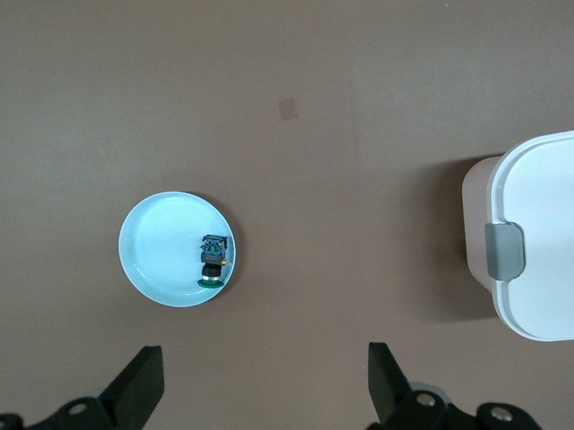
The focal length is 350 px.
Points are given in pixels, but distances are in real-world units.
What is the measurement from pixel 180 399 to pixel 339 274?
352 mm

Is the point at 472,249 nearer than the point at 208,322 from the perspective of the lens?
Yes

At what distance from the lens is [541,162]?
1.202 ft

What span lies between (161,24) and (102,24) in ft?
0.29

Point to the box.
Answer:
[539, 233]

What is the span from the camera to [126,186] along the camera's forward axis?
0.54 metres

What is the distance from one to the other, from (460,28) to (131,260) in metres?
0.60

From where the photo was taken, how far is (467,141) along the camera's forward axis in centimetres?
51.0

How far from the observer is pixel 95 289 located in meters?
0.57

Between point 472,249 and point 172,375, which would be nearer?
point 472,249

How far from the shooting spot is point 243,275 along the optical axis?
0.56 m

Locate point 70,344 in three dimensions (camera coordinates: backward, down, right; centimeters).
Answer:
(-59.1, 21.6, -37.7)

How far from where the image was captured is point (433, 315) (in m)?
0.55

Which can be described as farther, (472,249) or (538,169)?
(472,249)

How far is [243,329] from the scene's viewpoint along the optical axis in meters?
0.57

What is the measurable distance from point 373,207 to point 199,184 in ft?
0.89

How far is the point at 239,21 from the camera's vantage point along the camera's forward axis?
0.50 metres

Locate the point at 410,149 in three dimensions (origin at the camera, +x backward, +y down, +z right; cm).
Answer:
(-51.5, -10.4, 17.9)
